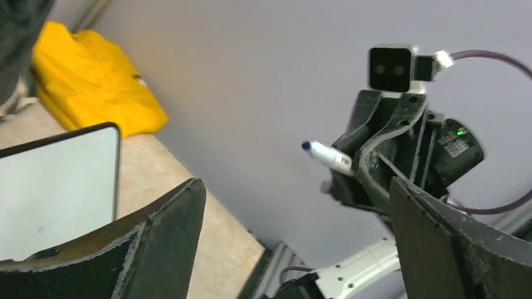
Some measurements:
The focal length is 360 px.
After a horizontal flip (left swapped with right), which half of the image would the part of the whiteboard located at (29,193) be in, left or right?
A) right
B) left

A

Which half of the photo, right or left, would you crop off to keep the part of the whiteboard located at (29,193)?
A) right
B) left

A

